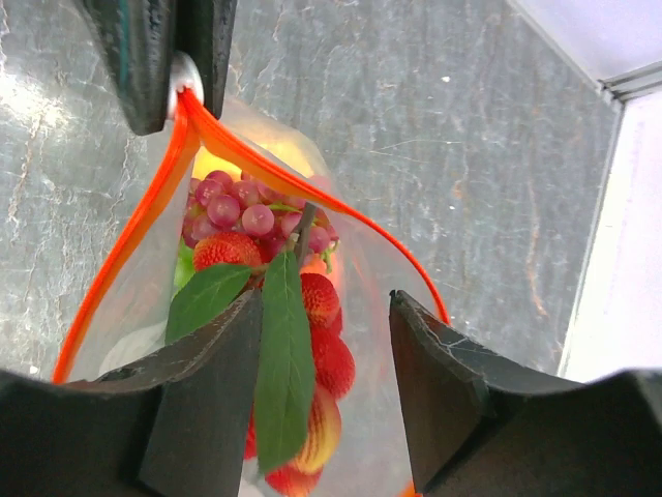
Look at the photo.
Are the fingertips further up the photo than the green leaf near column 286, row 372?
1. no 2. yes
2.
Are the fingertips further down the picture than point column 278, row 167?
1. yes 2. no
1.
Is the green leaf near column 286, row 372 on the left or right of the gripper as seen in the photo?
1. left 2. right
1.
